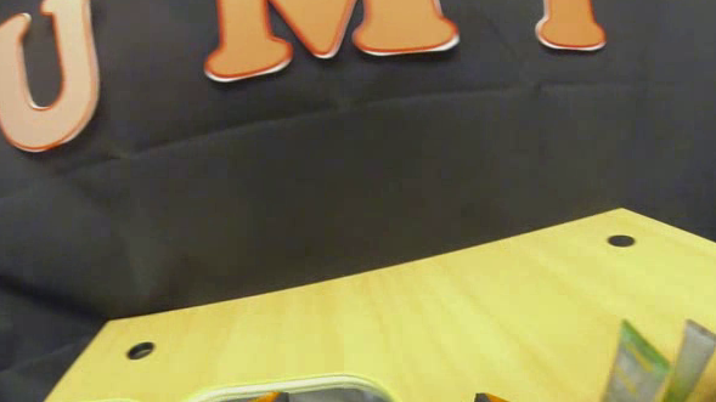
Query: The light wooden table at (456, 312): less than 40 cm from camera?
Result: No.
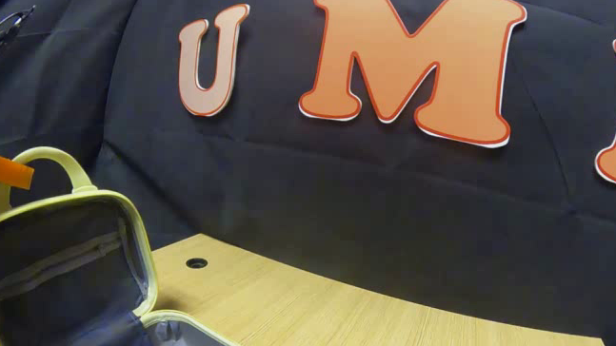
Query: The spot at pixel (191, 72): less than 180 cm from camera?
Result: Yes.
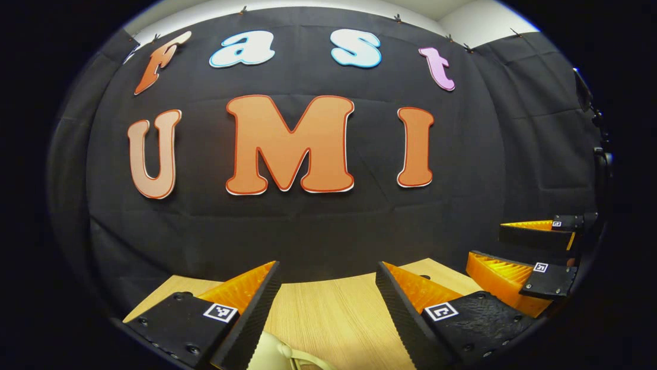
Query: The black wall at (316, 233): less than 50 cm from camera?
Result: No.
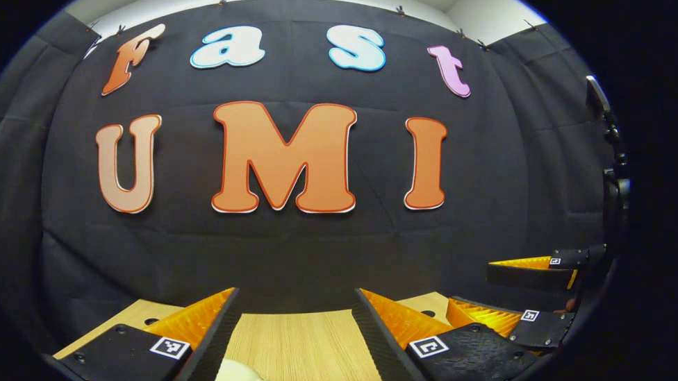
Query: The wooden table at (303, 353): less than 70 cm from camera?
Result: Yes.
